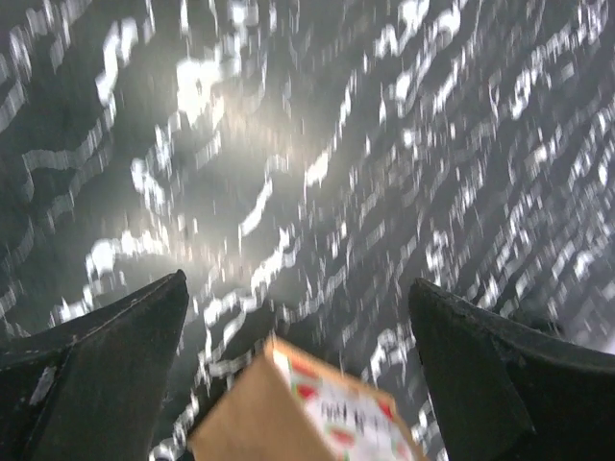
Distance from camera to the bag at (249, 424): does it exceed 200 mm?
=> yes
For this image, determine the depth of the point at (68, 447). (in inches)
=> Maybe 3.0 in.
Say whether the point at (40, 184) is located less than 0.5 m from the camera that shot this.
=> yes
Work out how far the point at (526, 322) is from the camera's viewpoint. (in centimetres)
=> Close to 55.9 cm.
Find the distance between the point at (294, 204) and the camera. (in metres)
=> The depth is 0.342 m.
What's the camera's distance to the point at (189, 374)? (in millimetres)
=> That's 358 mm.
